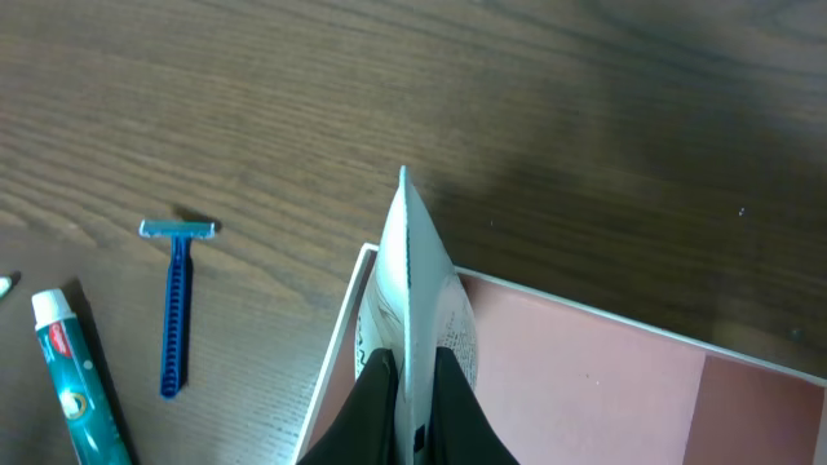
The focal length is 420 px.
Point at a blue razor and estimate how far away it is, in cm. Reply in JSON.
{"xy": [182, 231], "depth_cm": 27.8}
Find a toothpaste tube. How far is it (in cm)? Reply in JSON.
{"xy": [82, 395], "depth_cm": 26.4}
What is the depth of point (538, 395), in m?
0.246
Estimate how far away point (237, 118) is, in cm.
29.8
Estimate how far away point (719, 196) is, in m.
0.251
